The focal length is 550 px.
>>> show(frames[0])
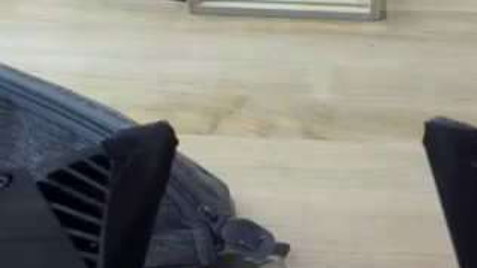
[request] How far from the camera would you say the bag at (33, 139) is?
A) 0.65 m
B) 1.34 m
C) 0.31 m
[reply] C
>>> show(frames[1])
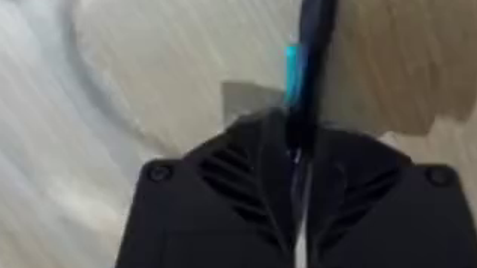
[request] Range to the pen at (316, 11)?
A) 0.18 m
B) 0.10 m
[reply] A
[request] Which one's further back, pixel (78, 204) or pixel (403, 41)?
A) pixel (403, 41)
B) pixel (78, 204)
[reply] B
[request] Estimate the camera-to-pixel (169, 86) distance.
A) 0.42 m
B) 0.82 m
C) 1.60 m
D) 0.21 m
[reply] D
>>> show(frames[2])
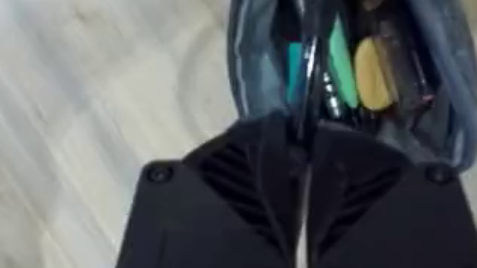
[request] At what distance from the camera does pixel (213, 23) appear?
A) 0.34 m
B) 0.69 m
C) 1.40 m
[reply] A
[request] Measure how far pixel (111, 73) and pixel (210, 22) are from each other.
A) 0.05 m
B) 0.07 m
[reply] B
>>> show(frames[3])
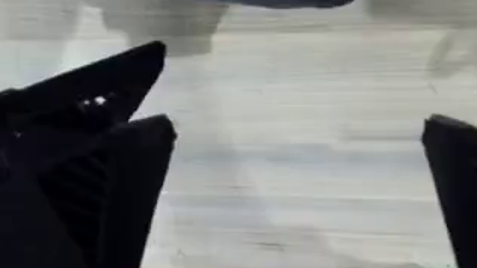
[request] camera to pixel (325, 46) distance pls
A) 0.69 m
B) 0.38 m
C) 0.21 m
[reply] B
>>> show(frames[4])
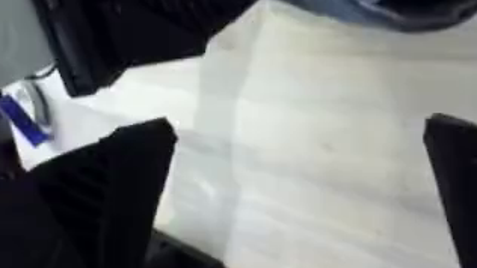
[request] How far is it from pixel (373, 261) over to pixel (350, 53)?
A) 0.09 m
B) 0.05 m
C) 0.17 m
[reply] C
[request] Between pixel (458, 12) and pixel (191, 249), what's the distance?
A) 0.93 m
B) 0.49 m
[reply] B
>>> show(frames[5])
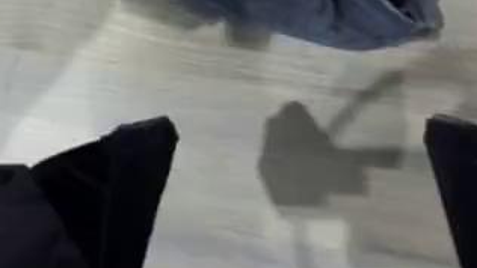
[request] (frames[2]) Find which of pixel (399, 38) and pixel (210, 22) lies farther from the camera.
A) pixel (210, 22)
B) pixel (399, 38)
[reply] A
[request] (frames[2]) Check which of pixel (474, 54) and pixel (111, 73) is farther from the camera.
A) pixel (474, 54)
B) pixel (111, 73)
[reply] B
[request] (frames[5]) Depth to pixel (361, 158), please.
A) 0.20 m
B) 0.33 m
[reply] B
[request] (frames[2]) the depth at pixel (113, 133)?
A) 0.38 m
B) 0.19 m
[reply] A
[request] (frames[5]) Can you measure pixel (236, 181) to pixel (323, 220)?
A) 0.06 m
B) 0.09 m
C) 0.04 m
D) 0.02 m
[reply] A
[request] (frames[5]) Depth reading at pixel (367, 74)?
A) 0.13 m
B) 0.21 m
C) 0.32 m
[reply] C
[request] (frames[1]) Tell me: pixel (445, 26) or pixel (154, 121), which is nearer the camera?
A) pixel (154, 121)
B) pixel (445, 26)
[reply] B
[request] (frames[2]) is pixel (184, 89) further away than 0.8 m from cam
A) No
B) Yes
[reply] A
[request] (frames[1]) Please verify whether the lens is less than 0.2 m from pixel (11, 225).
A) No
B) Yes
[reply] A
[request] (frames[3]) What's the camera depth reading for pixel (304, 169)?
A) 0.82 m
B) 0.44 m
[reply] B
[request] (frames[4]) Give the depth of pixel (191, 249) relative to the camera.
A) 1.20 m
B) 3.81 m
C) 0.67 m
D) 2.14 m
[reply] C
